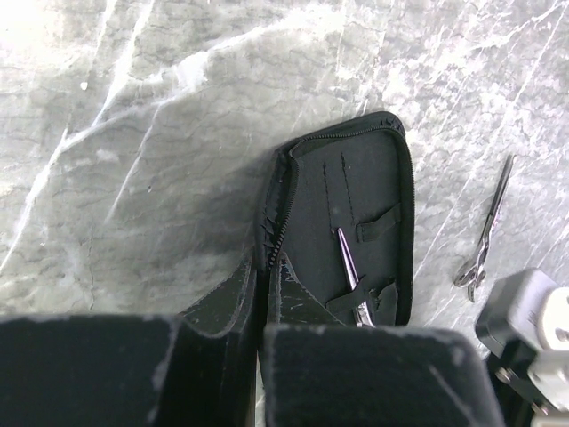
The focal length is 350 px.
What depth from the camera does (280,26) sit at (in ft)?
0.579

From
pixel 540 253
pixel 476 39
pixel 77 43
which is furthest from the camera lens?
pixel 540 253

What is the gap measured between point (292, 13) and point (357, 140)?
0.087 meters

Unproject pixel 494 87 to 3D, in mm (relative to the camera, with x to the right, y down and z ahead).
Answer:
(181, -110, 295)

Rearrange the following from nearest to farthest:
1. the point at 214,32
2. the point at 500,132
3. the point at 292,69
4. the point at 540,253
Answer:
1. the point at 214,32
2. the point at 292,69
3. the point at 500,132
4. the point at 540,253

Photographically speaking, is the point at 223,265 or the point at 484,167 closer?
the point at 223,265

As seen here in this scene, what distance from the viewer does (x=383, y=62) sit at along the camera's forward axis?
220 mm

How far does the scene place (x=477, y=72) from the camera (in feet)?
0.904

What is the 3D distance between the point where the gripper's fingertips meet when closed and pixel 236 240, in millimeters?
57

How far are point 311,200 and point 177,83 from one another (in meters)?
0.105

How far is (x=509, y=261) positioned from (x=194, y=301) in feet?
1.319

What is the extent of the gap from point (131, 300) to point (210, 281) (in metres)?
0.043

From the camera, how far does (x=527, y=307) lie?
5.79 inches

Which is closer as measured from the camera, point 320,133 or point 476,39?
point 320,133

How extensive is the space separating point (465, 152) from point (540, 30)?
130mm

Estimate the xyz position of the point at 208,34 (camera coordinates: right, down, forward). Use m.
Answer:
(-0.034, -0.084, 0.159)

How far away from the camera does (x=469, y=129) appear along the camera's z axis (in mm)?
294

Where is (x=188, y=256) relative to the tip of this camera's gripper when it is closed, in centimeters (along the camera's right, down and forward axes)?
(-4.5, 0.5, 4.0)

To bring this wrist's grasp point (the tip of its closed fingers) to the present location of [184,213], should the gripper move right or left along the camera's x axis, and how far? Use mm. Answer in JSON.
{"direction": "left", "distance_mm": 45}

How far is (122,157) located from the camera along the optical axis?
156mm

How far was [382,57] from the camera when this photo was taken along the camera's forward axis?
0.219 meters

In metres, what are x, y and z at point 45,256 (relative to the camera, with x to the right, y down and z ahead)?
(-0.105, 0.018, 0.152)

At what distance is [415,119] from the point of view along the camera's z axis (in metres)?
0.253

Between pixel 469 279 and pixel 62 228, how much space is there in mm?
384

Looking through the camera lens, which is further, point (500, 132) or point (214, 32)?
point (500, 132)

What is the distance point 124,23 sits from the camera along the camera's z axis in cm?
14.1

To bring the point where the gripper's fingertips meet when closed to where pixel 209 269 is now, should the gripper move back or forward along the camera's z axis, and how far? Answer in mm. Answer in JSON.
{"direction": "forward", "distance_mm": 49}
